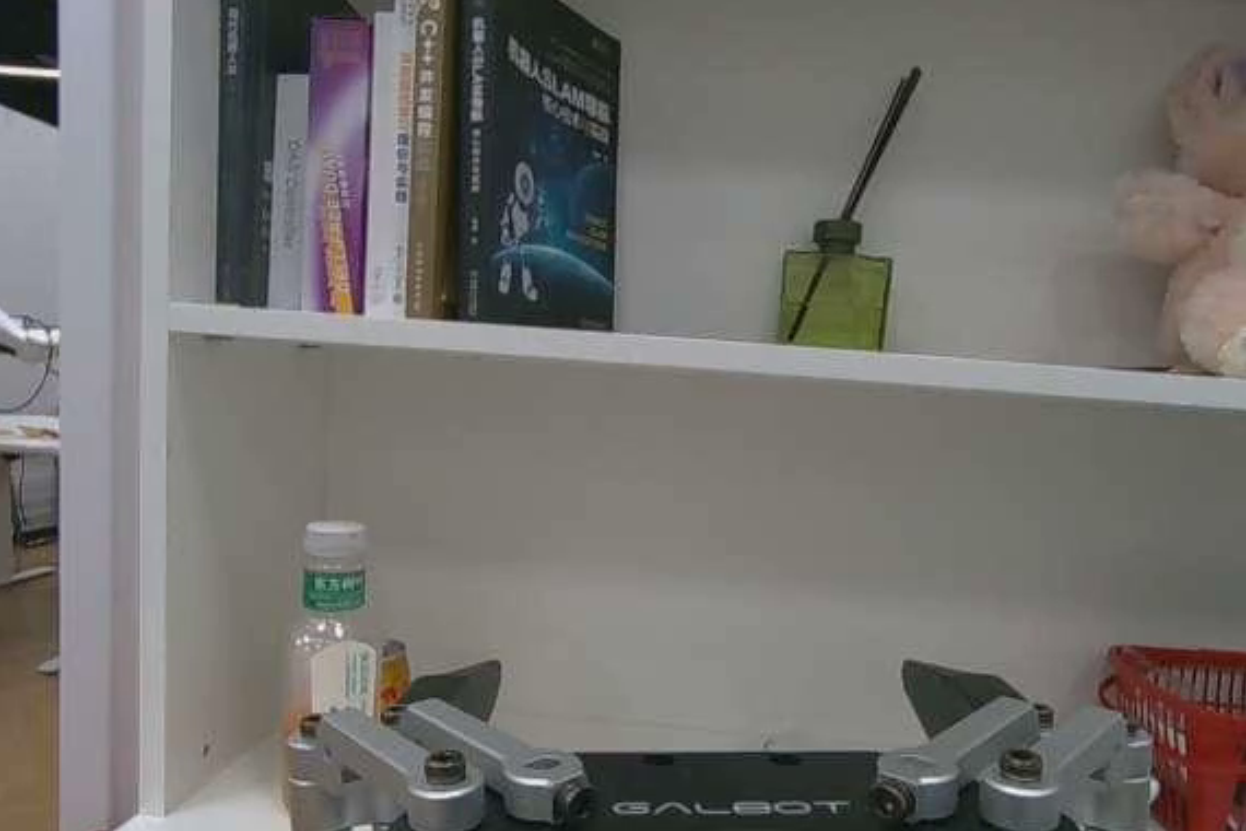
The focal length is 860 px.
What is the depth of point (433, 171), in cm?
55.9
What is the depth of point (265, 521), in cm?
68.2
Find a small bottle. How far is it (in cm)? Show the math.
Pixel: (833, 287)
Edge pixels: (784, 279), (889, 287)
Span in the image = √((889 − 784)² + (287 − 279)²) = 105 px
Actual span ≈ 8.5 cm
Depth = focal length × actual span / span in the image = 860 × 8.5 / 105 = 69.6 cm
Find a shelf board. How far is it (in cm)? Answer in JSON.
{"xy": [197, 320], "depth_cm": 53.8}
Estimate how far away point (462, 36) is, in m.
0.560
